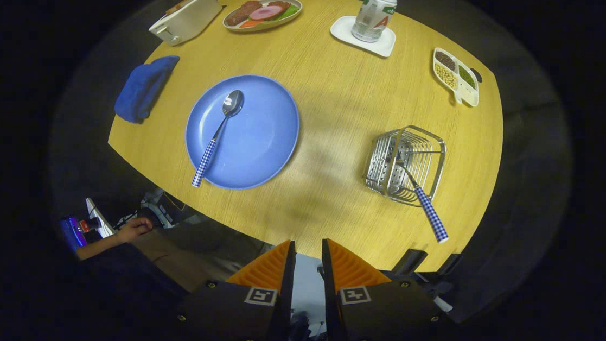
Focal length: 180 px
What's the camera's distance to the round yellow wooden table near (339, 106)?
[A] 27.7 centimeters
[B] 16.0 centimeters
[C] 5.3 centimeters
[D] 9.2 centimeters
A
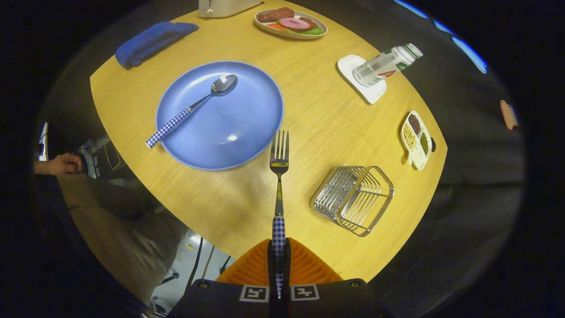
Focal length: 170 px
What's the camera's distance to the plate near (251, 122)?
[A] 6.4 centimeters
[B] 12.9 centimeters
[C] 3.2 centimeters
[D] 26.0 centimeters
D
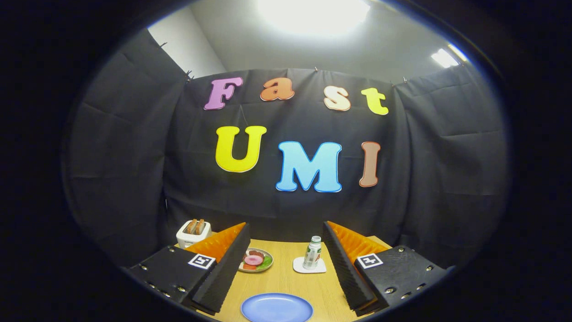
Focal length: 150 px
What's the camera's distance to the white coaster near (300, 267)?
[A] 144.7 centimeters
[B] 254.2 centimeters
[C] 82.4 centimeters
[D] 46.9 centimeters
D
